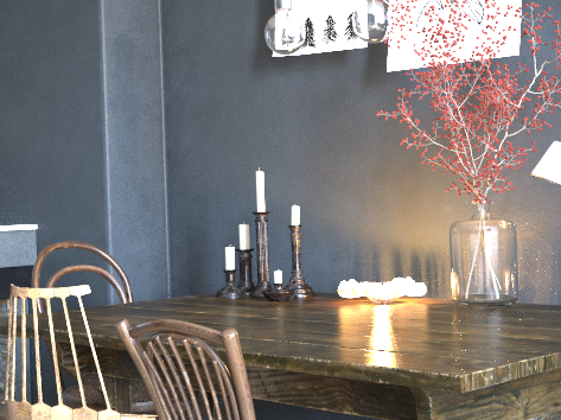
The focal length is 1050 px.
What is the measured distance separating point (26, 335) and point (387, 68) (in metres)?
1.39

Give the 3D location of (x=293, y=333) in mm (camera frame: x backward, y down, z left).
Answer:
(-2444, 286, -29)

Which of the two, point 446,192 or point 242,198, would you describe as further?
point 242,198

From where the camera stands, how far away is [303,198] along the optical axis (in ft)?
12.2

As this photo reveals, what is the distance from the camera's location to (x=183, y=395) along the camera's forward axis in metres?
2.01

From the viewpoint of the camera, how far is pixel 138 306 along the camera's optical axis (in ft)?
10.5

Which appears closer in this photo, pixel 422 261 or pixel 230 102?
pixel 422 261

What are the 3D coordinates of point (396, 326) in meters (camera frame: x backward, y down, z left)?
(-2.53, 0.28, -0.27)

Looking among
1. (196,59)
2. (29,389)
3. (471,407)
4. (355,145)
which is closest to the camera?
(471,407)

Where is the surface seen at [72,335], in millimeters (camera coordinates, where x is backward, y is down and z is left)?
(-2585, 311, 515)

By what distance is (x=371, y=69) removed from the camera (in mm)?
3506

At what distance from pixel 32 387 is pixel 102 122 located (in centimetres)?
120

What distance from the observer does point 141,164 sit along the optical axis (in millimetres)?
4128

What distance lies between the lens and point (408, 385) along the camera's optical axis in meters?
1.90

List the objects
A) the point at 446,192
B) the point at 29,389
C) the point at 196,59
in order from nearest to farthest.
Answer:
1. the point at 446,192
2. the point at 196,59
3. the point at 29,389

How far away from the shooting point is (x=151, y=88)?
417cm

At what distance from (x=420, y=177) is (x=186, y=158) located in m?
1.10

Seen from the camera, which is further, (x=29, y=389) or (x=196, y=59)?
(x=29, y=389)

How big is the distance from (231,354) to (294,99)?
199 centimetres

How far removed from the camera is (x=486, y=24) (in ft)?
10.1

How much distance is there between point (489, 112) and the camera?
3216 millimetres

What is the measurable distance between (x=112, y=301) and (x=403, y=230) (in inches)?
48.0

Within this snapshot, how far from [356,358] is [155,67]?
240 centimetres
